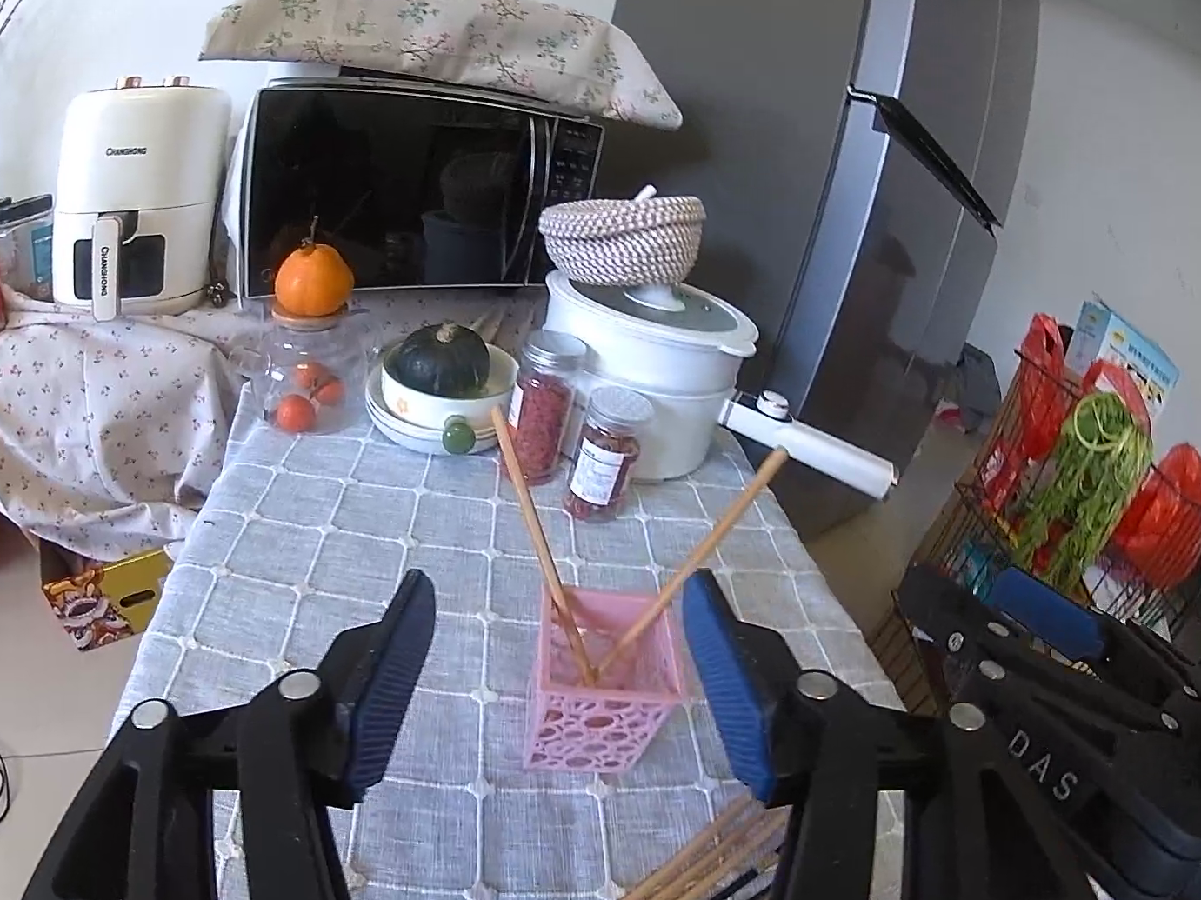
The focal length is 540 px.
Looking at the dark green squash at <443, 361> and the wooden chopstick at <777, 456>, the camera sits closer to the wooden chopstick.
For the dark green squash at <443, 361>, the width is 10.2 cm.
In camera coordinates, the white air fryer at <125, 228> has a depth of 42.5 cm.
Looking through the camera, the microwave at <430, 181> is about 57.3 cm away.
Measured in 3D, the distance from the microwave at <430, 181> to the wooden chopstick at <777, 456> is 51.3 cm.
